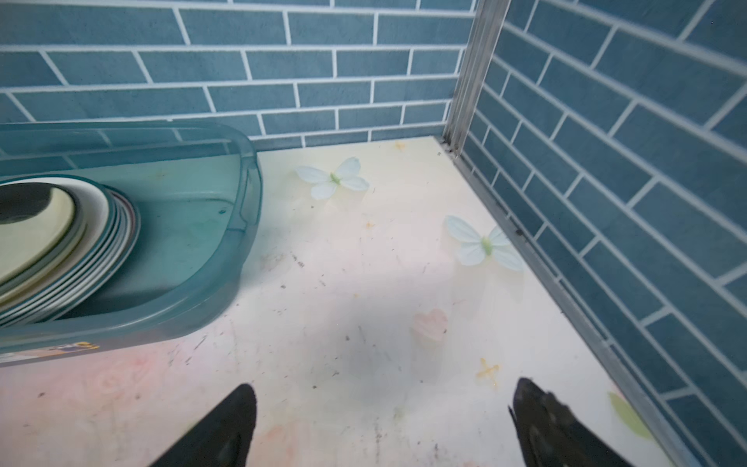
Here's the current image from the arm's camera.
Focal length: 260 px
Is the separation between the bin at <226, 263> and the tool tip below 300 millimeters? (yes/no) Yes.
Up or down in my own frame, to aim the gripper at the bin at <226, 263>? Down.
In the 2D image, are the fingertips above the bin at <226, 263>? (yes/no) No.
